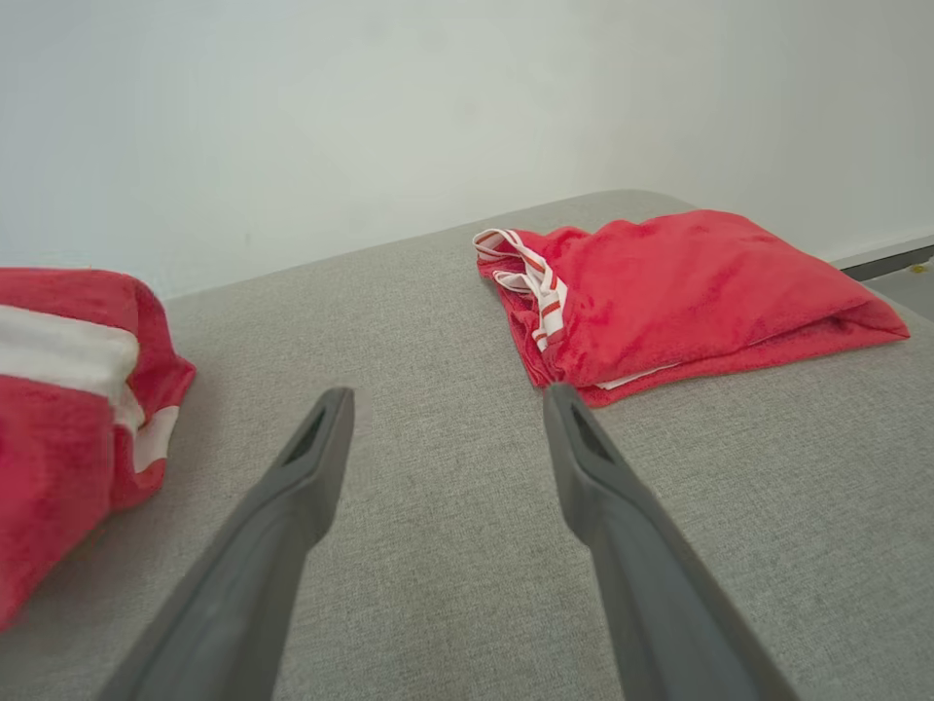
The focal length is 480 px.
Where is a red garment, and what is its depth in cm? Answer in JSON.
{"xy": [4, 446], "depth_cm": 17.0}
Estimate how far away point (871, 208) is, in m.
0.757
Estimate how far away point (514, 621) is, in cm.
17.8
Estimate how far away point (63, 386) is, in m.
0.179
